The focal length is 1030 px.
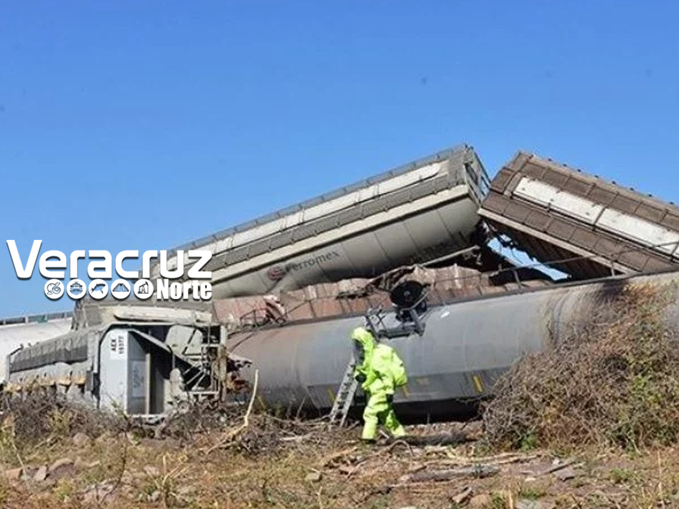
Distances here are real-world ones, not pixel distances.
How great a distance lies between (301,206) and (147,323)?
6.30m

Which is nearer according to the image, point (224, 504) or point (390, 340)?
point (224, 504)

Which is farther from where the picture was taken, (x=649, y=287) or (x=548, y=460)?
(x=649, y=287)

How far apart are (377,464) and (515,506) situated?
2925 mm

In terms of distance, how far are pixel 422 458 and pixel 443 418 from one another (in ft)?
10.3

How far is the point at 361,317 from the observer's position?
569 inches

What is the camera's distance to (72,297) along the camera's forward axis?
21501 millimetres

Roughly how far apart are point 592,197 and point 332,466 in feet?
30.4

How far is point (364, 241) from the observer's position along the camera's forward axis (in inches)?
785

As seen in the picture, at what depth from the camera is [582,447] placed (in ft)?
30.2

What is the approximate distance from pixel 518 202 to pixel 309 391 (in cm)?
574

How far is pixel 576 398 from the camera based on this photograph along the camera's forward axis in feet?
31.5

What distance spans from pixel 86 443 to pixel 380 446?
3.81 metres

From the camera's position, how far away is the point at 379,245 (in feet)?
65.5

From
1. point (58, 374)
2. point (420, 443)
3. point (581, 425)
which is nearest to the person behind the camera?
point (581, 425)

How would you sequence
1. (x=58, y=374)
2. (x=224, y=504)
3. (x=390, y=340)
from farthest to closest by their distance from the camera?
(x=58, y=374) → (x=390, y=340) → (x=224, y=504)

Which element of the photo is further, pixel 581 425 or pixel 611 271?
pixel 611 271

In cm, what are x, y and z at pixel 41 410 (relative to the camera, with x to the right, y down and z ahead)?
(-406, 213, 1405)

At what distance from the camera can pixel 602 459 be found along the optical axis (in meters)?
8.63

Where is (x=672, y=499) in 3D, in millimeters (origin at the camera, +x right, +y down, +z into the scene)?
(2097, 1542, 6435)

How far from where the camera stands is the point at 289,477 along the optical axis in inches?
354

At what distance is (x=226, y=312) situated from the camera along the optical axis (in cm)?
1979

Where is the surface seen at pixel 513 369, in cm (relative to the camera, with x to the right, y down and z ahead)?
(180, 119, 1058)
